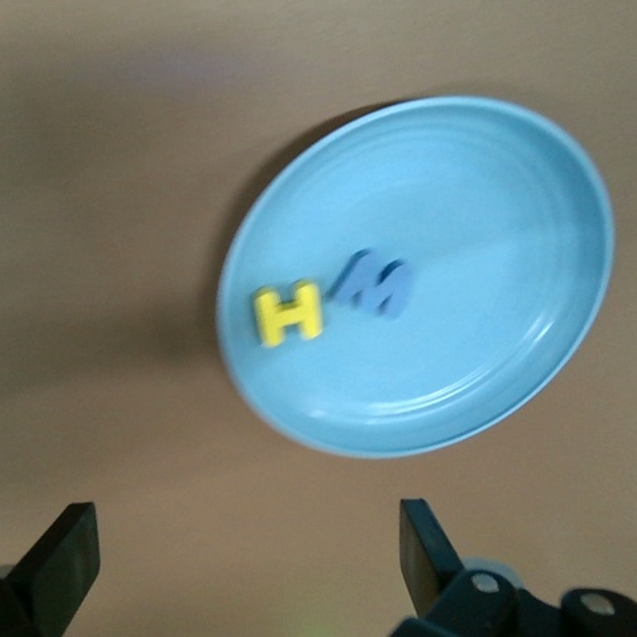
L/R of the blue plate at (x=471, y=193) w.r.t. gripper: right
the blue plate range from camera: 0.247 m
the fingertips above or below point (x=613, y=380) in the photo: below
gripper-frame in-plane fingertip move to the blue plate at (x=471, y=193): 0.102 m right, then 0.111 m up
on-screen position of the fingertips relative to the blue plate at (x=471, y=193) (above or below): below
